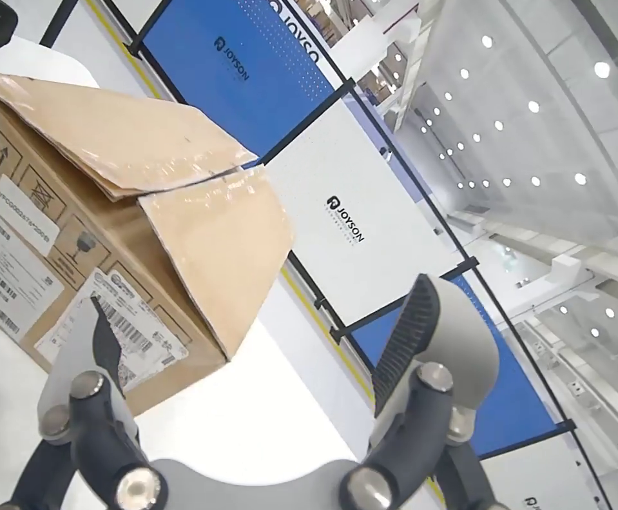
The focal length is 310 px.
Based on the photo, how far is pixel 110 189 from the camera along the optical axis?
19.1 centimetres

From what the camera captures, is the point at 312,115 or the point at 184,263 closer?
the point at 184,263

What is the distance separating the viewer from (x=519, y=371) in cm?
230.0

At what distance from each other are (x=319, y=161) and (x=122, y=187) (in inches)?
88.21

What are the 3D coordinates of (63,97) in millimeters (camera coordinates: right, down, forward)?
(-193, -124, 222)

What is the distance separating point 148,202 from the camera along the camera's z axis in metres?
0.21

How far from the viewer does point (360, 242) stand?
2419 millimetres

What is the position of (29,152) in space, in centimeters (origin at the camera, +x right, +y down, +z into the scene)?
(-18.4, -6.8, 18.2)

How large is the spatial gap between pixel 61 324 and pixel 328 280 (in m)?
2.35

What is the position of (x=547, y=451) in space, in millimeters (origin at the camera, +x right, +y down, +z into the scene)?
(1762, 1451, 2367)

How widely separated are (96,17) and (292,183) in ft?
6.65

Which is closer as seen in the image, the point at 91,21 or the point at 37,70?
the point at 37,70

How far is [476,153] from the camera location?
843.4 cm

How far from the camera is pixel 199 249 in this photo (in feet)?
0.79

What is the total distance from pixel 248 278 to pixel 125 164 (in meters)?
0.14

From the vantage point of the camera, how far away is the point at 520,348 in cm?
228.7

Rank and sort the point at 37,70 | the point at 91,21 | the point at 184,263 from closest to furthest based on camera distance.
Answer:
the point at 184,263
the point at 37,70
the point at 91,21

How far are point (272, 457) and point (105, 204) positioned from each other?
0.39 m

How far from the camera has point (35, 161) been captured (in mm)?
184

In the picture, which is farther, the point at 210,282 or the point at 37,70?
the point at 37,70

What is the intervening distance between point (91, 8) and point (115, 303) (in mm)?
3255

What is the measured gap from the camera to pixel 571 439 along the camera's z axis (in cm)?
231.9

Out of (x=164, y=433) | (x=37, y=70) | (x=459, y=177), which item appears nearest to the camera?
(x=164, y=433)
